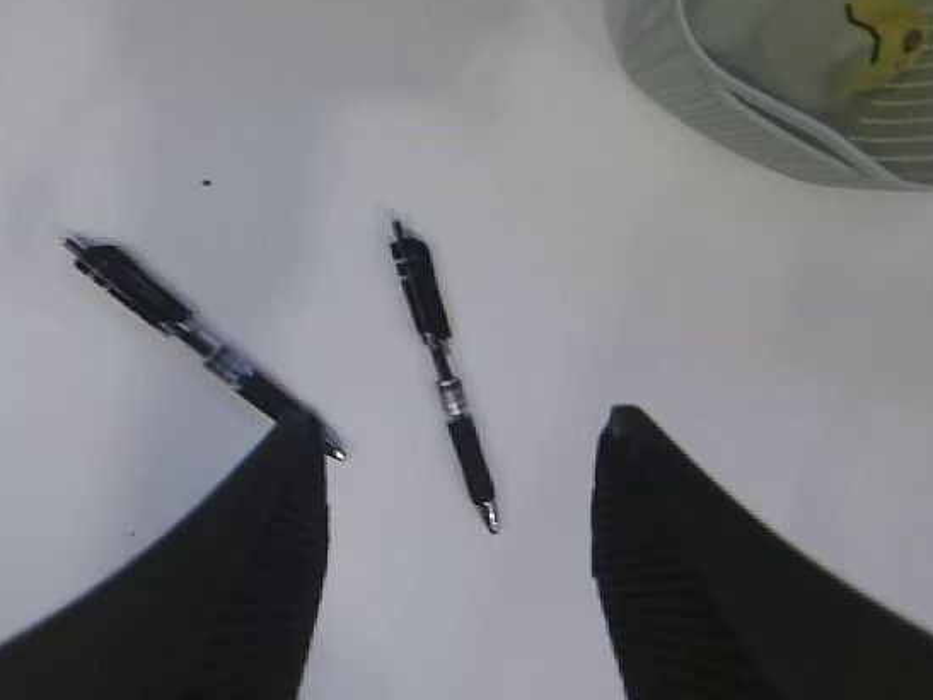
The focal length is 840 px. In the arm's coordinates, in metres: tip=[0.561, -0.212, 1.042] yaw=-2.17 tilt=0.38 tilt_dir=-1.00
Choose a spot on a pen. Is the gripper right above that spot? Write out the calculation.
Pen: at (111, 268)
Going straight down, the gripper lands at: (360, 269)
Gap right in the image ≈ -0.101 m
Gap up in the image ≈ 0.002 m
Image right, in the arm's axes = (cos(yaw), sin(yaw)) = (cos(-2.17), sin(-2.17)) = (-0.564, -0.826)
Image up, in the arm's axes = (-sin(yaw), cos(yaw)) = (0.826, -0.564)
Move = gap right * image right + gap up * image up = -0.101 * (-0.564, -0.826) + 0.002 * (0.826, -0.564) = (0.059, 0.082) m
Goal = tip + move = (0.561, -0.212) + (0.059, 0.082) = (0.620, -0.130) m
Length of the move = sqrt(0.059^2 + 0.082^2) = 0.101 m
Lined up (within 0.02 m)? 0.101 >= 0.02, so no
